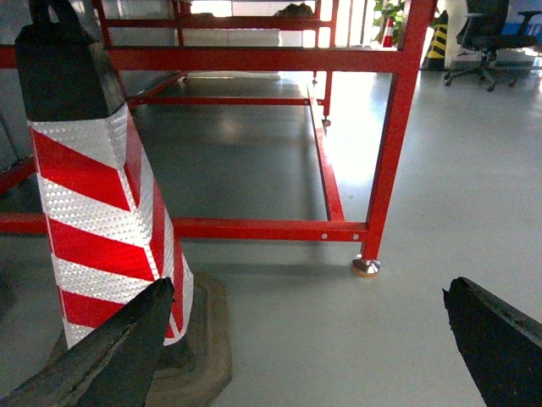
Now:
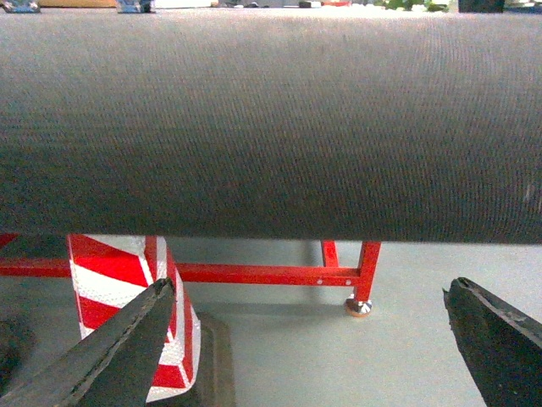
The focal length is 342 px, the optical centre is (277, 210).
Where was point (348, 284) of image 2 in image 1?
[355, 239]
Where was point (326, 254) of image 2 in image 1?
[330, 208]
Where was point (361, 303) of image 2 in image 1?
[369, 263]
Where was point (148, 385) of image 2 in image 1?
on the gripper
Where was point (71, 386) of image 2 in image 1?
on the gripper
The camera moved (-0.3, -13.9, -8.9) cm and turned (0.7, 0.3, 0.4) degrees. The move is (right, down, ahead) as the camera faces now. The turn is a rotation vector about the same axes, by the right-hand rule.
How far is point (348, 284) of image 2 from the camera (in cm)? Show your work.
Match in image 1: (355, 239)
Lens distortion: small
With the camera's turn undone = (355, 239) rotated by (-0.7, -0.3, -0.4) degrees = (353, 243)
Parallax in y = 243 - 284 = -41 px
Pixels from centre = 243 - 210 = 33 px
Depth = (focal length * move down - pixels from centre * move ahead) / parallax = (342 * (-13.9) - 33 * (-8.9)) / (-41) = (-4753.8 - (-293.7)) / (-41) = -4460.1 / (-41) = 108.8 cm
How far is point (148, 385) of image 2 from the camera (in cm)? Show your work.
Match in image 1: it moves with the camera, so can't triangulate
Estimated depth ~ 8.7 cm
